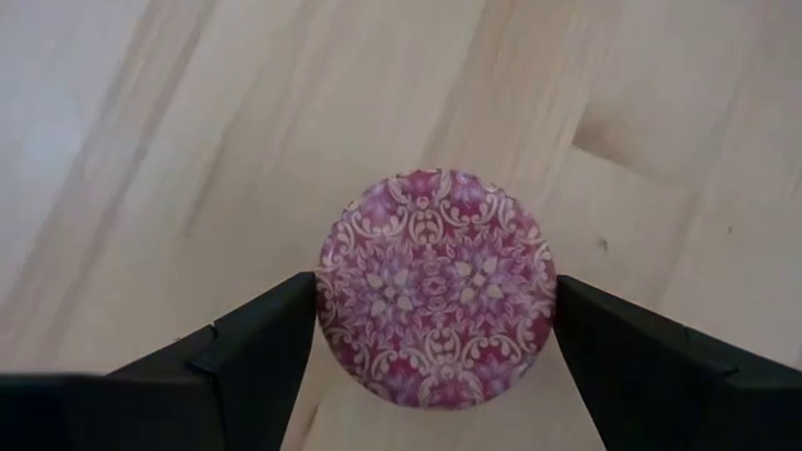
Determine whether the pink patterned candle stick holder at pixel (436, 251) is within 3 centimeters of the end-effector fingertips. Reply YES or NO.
YES
